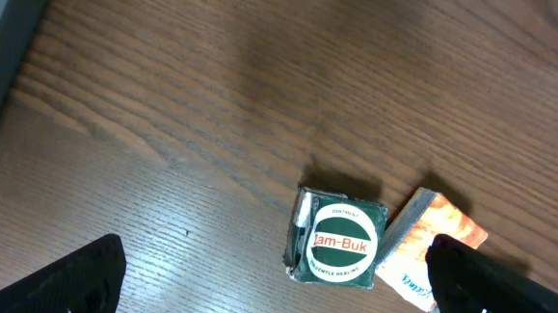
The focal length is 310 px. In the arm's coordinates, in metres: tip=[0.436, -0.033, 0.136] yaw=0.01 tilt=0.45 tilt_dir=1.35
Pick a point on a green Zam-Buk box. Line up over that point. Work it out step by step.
Green Zam-Buk box: pixel (338, 223)
Spot straight below the gripper: (251, 183)
Gap right in the image ≈ 0.059 m
Gap up in the image ≈ -0.024 m
Image right, in the arm's axes = (cos(yaw), sin(yaw)) = (cos(0.01), sin(0.01)) = (1.000, 0.010)
Image up, in the arm's axes = (-sin(yaw), cos(yaw)) = (-0.010, 1.000)
Move = gap right · image right + gap up · image up = 0.059 · (1.000, 0.010) + (-0.024) · (-0.010, 1.000) = (0.059, -0.023) m
New position = tip + move = (0.436, -0.033) + (0.059, -0.023) = (0.495, -0.056) m
Distance to move = √(0.059² + (-0.023)²) = 0.063 m
Lined up before moving (within 0.02 m)? 0.063 ≥ 0.02, so no
